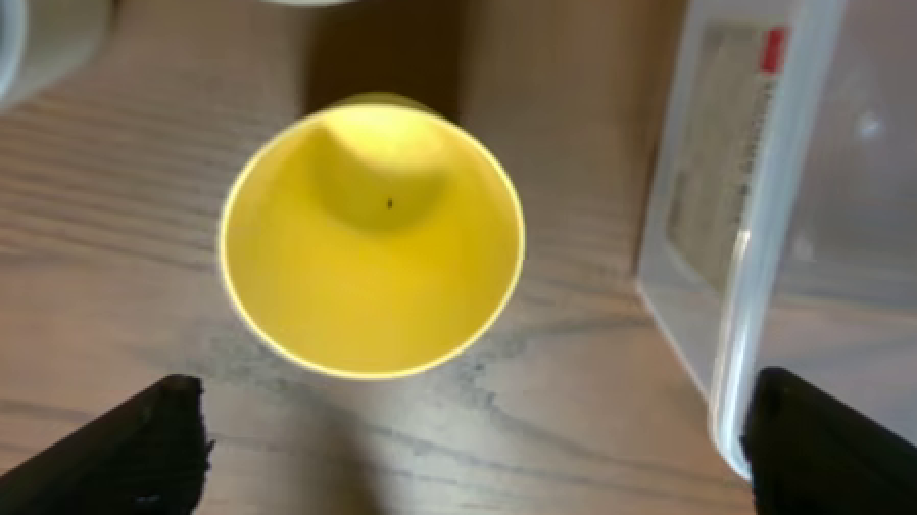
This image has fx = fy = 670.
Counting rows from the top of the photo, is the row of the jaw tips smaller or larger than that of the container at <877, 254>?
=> Larger
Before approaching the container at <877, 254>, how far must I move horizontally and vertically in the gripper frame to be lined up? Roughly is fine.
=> Right: 7 inches, down: 3 inches
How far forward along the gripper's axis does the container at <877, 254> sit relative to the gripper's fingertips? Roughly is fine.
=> 7 inches
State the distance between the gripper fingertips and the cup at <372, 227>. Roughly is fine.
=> 6 inches
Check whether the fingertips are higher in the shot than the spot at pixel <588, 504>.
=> Yes
